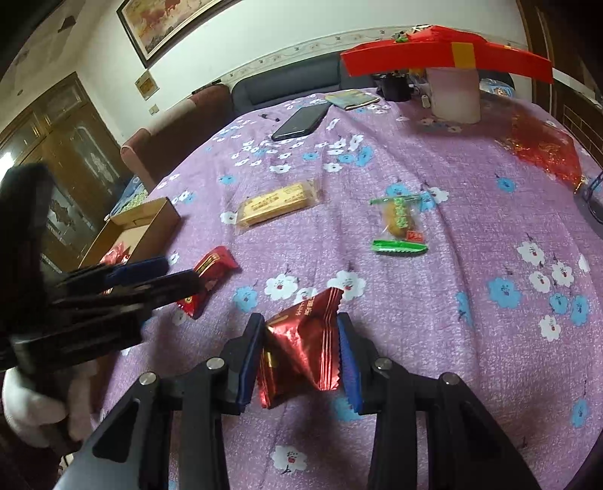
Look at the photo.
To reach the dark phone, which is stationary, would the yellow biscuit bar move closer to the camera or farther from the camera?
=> farther
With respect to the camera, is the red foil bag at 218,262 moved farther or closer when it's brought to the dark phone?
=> farther
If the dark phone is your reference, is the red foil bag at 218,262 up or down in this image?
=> down
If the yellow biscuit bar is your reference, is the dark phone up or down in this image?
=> up
